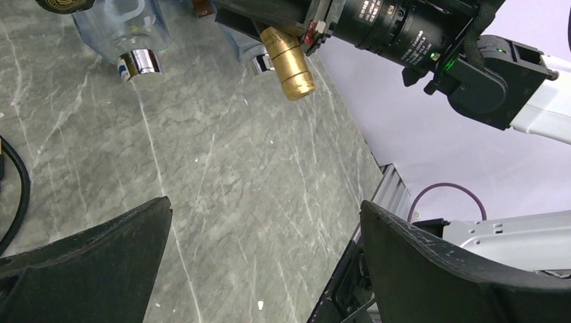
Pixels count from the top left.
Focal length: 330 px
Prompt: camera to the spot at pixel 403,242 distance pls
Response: 0.098 m

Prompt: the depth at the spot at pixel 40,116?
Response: 0.269 m

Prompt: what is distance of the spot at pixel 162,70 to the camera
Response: 0.273 m

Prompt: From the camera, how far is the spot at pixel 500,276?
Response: 0.066 m

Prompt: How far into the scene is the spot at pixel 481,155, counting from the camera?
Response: 0.653 m

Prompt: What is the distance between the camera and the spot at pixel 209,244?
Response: 0.351 m

